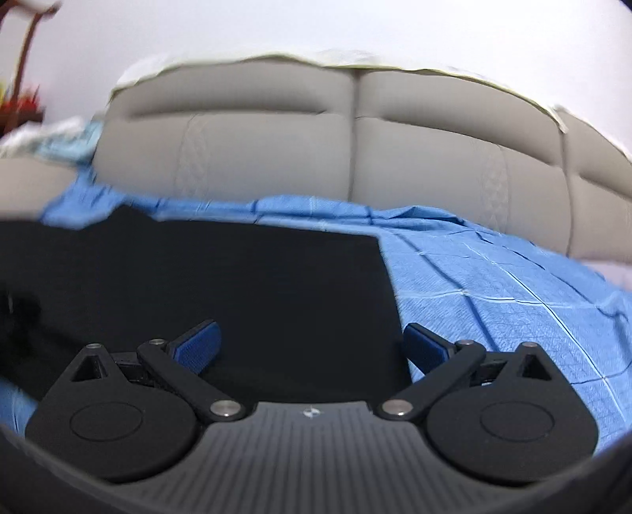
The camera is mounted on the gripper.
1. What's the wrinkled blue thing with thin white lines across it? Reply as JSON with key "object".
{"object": "cloth sheet"}
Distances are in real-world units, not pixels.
2. Let me check the distance from the point at (145, 196) to the point at (194, 157). Tell me briefly.
Around 14.6 cm.
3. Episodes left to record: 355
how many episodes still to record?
355 episodes
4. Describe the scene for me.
A two-fingered gripper is at the bottom of the frame, facing a surface covered with blue fabric and a black sheet-like piece on the left. Behind that is a padded beige backrest with a pale cloth along its top edge, against a plain light wall. A dark reddish-brown wooden item is partly visible at the upper left.
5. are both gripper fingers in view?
Yes, both are.
6. need distance the sheet at (494, 285) to the point at (455, 78)
Tell me briefly.
Roughly 60.1 cm in a straight line.
